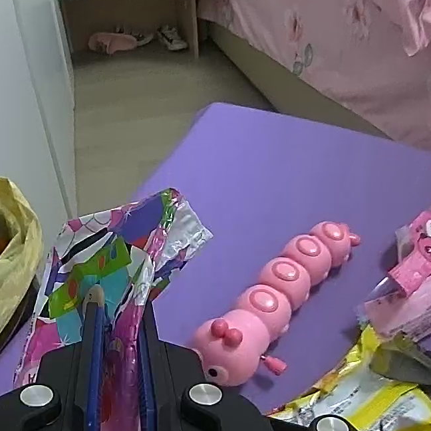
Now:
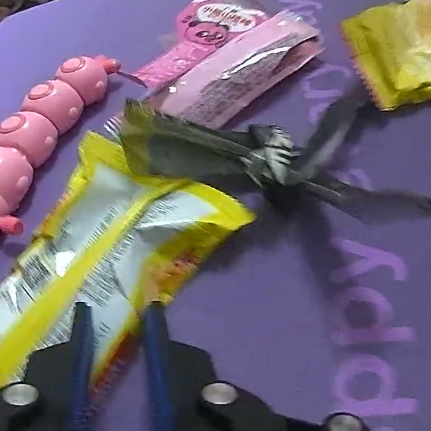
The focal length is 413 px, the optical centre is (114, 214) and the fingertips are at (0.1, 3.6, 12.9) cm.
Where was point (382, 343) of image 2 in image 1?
out of view
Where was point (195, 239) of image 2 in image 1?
[417, 430]
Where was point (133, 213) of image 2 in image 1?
[387, 400]
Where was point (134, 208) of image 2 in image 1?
[383, 395]
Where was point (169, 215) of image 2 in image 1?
[412, 411]
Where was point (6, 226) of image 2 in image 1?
[275, 366]
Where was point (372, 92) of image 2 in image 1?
out of view
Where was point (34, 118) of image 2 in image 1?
[303, 273]
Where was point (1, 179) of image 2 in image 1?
[276, 323]
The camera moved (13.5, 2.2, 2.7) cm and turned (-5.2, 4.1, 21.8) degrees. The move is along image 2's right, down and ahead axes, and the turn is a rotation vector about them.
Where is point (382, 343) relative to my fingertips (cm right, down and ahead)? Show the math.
Same point in image 1: out of view, so can't triangulate
Depth by eye ≈ 10.2 cm
Right of the camera ≈ 8.2 cm
Down from the camera ≈ 3.9 cm
From the fingertips = (right, down, depth) − fingertips = (8.2, 3.9, 10.2) − (0.1, 3.6, 12.9) = (8.1, 0.3, -2.7) cm
Would the fingertips close on that exact spot? no
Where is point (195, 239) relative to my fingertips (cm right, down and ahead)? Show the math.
Same point in image 1: (417, 430)
Lens distortion: too large to triangulate
Depth by eye ≈ 13.6 cm
Right of the camera = (x − centre x) × depth / focal length = (195 − 114) × 13.6 / 413 = 2.7 cm
Down from the camera = (y − centre y) × depth / focal length = (239 − 214) × 13.6 / 413 = 0.8 cm
From the fingertips = (right, down, depth) − fingertips = (2.7, 0.8, 13.6) − (0.1, 3.6, 12.9) = (2.6, -2.8, 0.7) cm
Would the fingertips close on that exact spot? no
